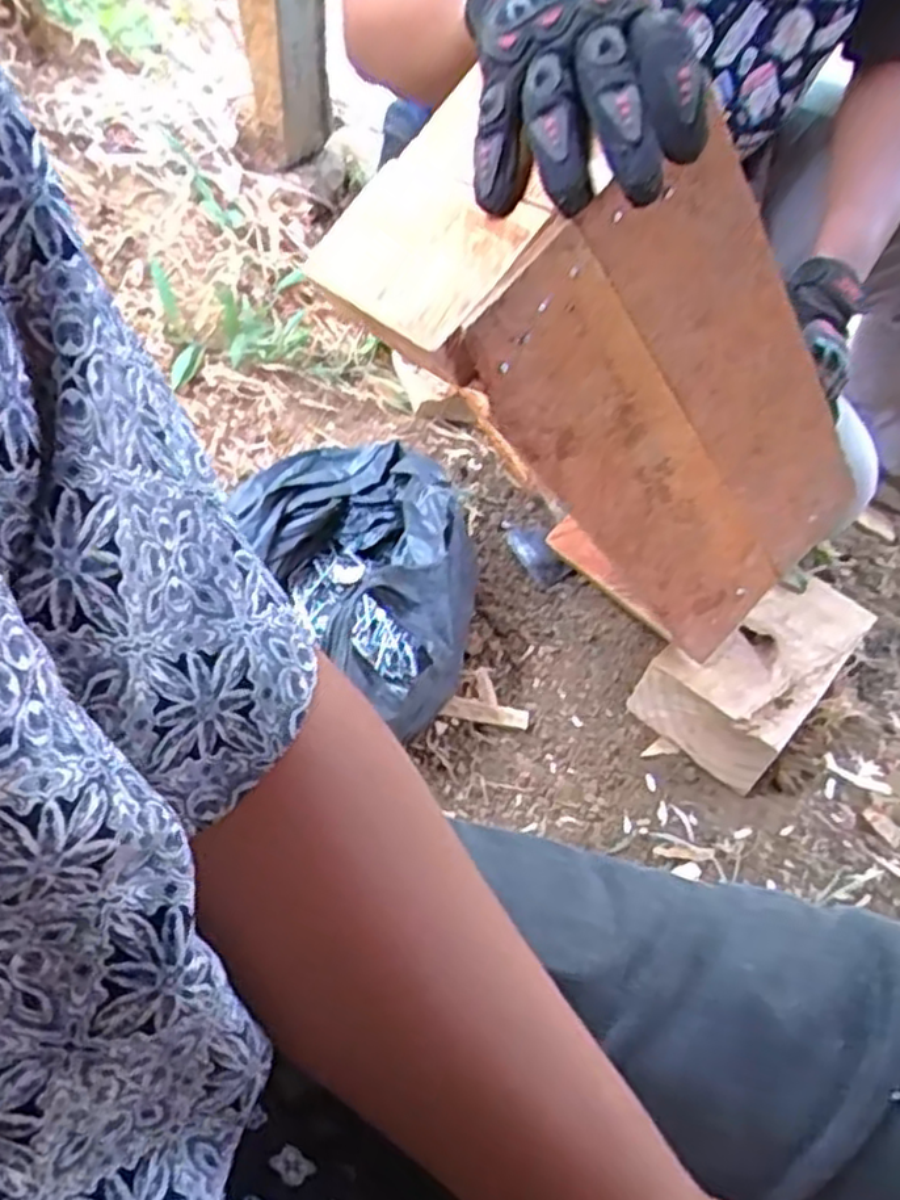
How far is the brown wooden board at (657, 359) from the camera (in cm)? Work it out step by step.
Opposite edges: (563, 226), (821, 540)
True span ~ 26.6 cm
Span in pixels = sqrt((821 - 563)**2 + (540 - 226)**2) = 406 px
Focal length ~ 920 px
Depth = focal length * true span / span in pixels = 920 * 26.6 / 406 = 60.3 cm
